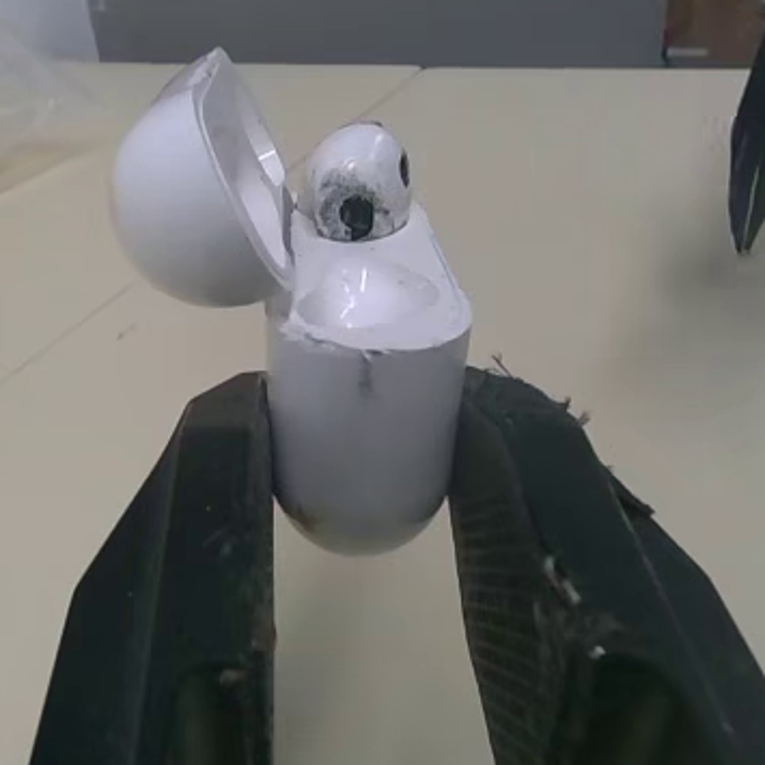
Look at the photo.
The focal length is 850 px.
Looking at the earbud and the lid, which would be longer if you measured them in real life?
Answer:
the lid
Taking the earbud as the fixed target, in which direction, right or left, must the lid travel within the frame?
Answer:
right
